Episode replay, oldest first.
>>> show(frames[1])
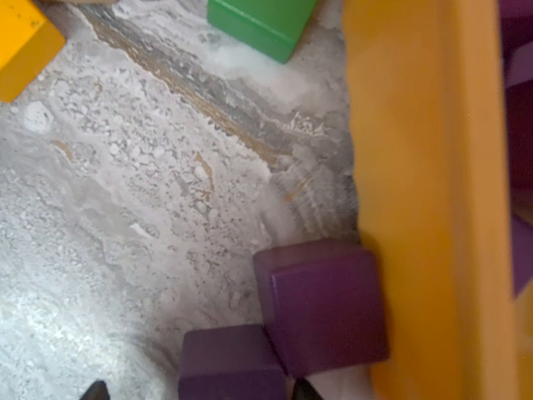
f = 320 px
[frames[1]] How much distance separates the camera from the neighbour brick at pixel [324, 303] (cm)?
9.2 centimeters.
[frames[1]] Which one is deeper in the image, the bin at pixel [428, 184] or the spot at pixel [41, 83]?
The spot at pixel [41, 83].
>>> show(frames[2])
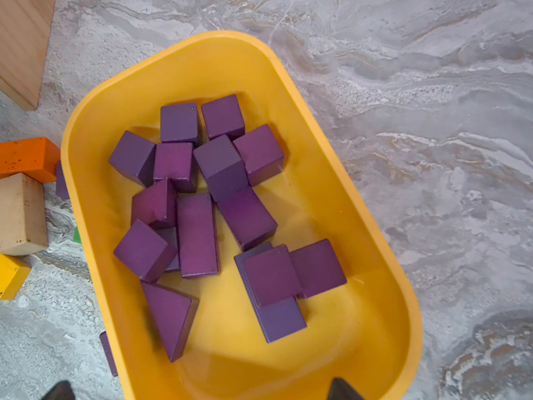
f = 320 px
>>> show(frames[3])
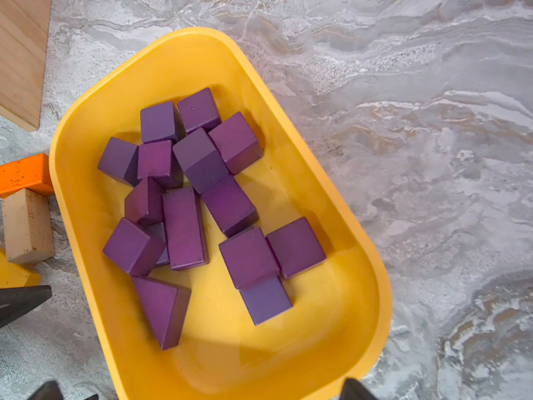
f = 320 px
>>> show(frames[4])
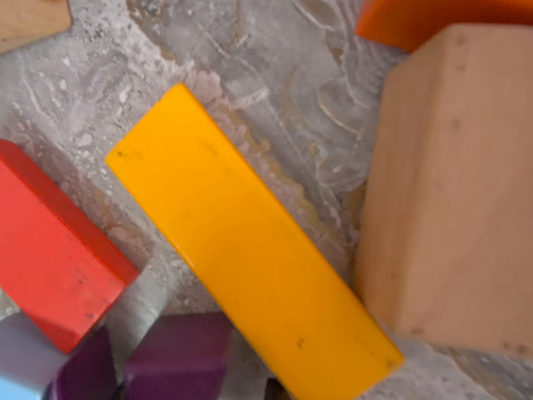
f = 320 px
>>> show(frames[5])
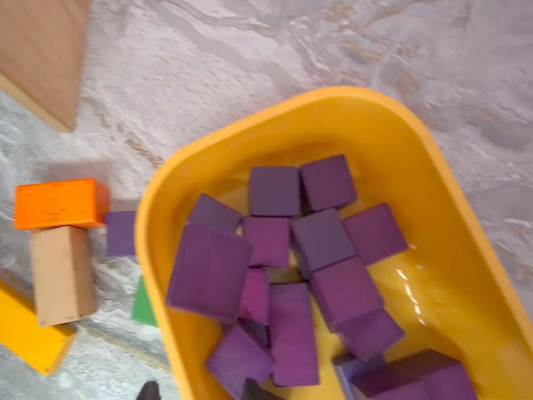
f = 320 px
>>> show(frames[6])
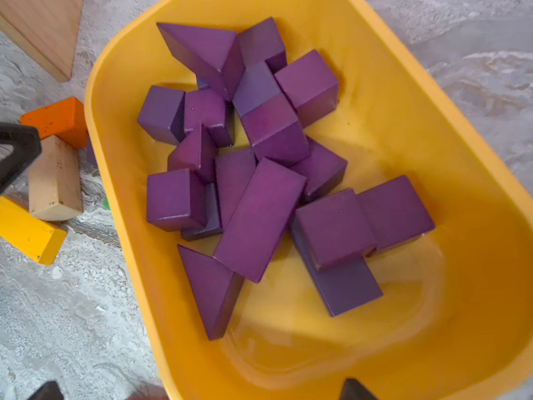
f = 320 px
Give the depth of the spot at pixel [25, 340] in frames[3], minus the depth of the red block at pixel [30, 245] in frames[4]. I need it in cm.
16.5 centimeters.
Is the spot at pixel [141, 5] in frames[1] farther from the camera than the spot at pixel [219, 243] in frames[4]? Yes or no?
Yes.
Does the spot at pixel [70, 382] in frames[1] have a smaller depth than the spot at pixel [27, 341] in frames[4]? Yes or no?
No.
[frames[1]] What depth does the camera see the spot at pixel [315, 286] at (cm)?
9.1 centimeters.
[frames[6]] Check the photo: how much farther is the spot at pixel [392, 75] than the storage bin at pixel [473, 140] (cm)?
2.4 centimeters.
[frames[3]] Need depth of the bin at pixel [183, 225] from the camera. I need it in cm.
24.1 centimeters.
